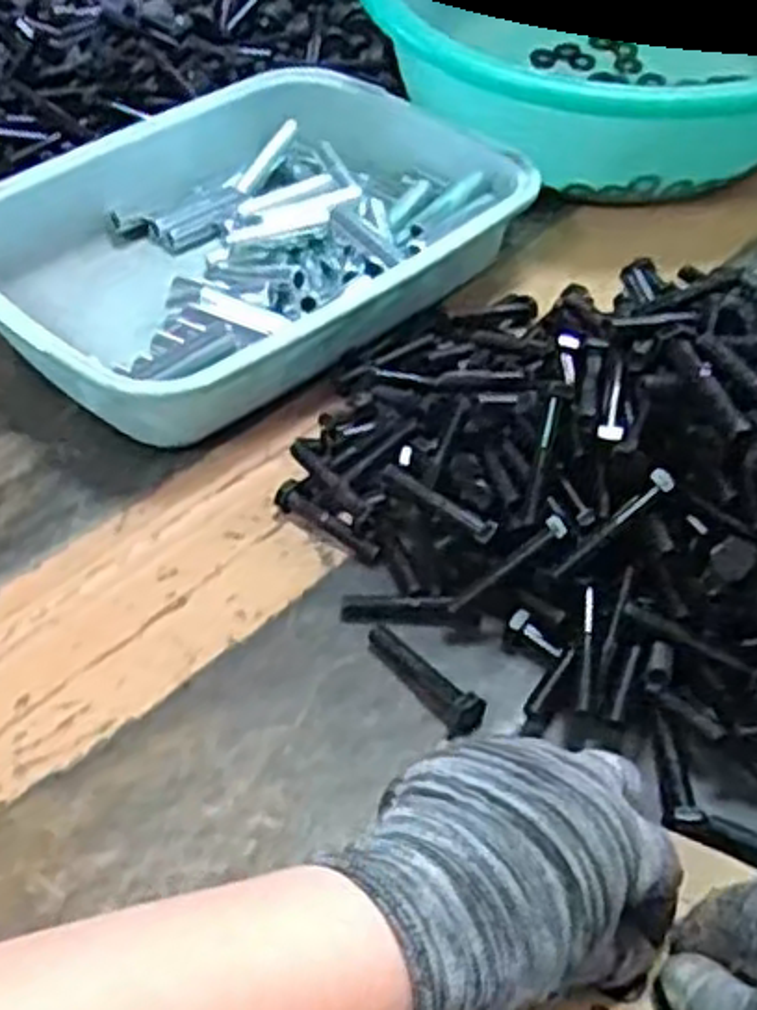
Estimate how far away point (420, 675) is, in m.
0.455
